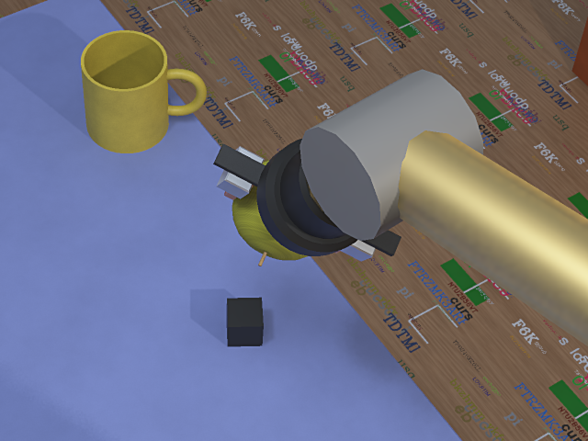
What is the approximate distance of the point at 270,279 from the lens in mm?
1256

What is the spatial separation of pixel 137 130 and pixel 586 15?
141.9 centimetres

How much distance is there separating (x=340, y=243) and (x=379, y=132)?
0.156 m

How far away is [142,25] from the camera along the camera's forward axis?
8.047ft

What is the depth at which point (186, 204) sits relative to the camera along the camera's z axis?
4.283 feet

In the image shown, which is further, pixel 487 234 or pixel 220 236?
pixel 220 236

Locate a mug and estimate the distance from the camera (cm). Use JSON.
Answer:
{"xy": [136, 107], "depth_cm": 129.4}

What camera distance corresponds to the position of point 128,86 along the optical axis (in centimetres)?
137.9

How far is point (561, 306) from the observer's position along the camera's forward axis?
26.54 inches

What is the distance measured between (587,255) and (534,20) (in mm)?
1905

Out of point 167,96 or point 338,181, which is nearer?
point 338,181

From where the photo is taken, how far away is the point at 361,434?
45.73 inches

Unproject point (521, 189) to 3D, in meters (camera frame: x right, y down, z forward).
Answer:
(0.115, -0.016, 0.707)

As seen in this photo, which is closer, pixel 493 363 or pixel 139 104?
pixel 139 104

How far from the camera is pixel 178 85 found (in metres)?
2.365

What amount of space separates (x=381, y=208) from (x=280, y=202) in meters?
0.147

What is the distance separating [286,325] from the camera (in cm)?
122.6

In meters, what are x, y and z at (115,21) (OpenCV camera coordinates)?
(-0.186, -0.207, 1.453)
